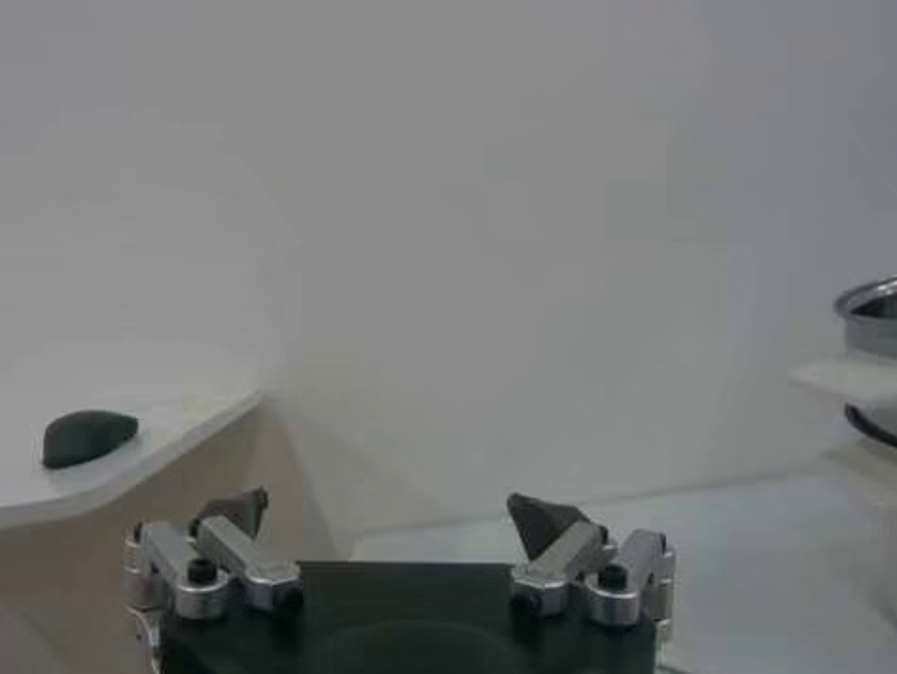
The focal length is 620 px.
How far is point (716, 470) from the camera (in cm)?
67.0
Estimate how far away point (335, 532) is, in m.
0.778
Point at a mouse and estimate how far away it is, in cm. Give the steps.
Location: (84, 436)
Edge pixels: (43, 449), (135, 418)
Apparent size = sqrt((135 - 43)^2 + (449 - 418)^2) = 97 px
True size ≈ 8.4 cm
Distance from the camera = focal length * true size / apparent size = 620 * 8.4 / 97 = 53.7 cm
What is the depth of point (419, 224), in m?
0.680
